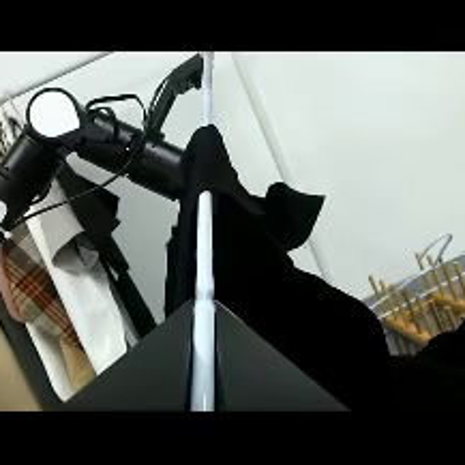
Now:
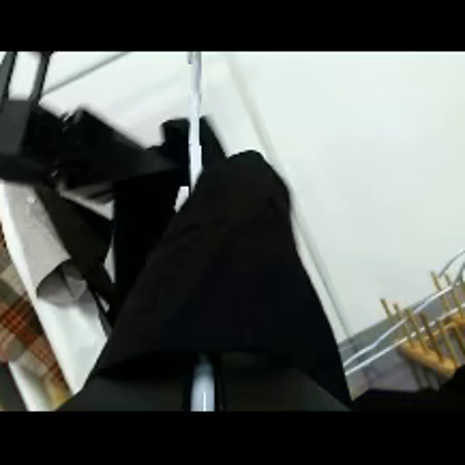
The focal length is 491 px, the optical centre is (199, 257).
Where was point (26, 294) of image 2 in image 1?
[43, 262]
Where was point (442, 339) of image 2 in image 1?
[421, 314]
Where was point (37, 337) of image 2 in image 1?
[52, 301]
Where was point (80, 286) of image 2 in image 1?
[92, 256]
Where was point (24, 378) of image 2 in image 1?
[40, 338]
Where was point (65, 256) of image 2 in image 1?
[79, 229]
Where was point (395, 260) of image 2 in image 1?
[384, 240]
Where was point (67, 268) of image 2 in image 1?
[81, 240]
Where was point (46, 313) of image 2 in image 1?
[60, 280]
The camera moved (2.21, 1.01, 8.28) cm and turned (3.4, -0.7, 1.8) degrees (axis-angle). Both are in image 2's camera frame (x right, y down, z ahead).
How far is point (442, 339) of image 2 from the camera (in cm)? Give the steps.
Match in image 1: (421, 314)
Lens distortion: small
With the camera's turn undone = (421, 314) rotated by (-3.4, 0.7, -1.8) degrees = (432, 337)
Disparity in x = 432 - 442 = -10 px
Pixels from centre = 432 - 199 = 233 px
Depth = (focal length * move right - pixels from centre * move ahead) / disparity = (491 * 2.21 - 233 * 8.28) / (-10) = (1085.11 - 1929.24) / (-10) = -844.13 / (-10) = 84.4 cm
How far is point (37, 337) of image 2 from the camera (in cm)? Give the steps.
Match in image 1: (52, 301)
Lens distortion: small
With the camera's turn undone = (52, 301) rotated by (-3.4, 0.7, -1.8) degrees = (59, 335)
Disparity in x = 59 - 37 = 22 px
Pixels from centre = 59 - 199 = -140 px
Depth = (focal length * move right - pixels from centre * move ahead) / disparity = (491 * 2.21 - (-140) * 8.28) / 22 = (1085.11 - (-1159.2)) / 22 = 2244.31 / 22 = 102.0 cm
